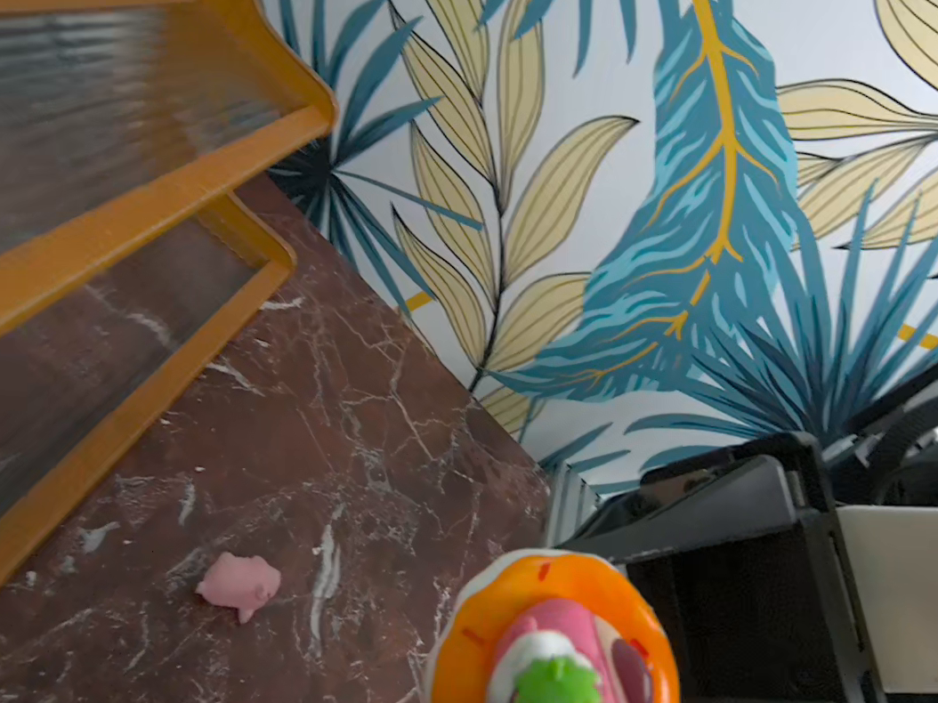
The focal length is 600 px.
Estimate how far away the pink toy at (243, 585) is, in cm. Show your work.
Actual size ≈ 4.0 cm
Endpoints: (212, 565), (268, 601)
Size in the image = sqrt((268 - 212)^2 + (601 - 565)^2) = 67 px
Depth = focal length * actual size / size in the image = 600 * 4.0 / 67 = 35.8 cm
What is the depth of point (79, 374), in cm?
39.8
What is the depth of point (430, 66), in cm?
65.7
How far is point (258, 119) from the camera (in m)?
0.434
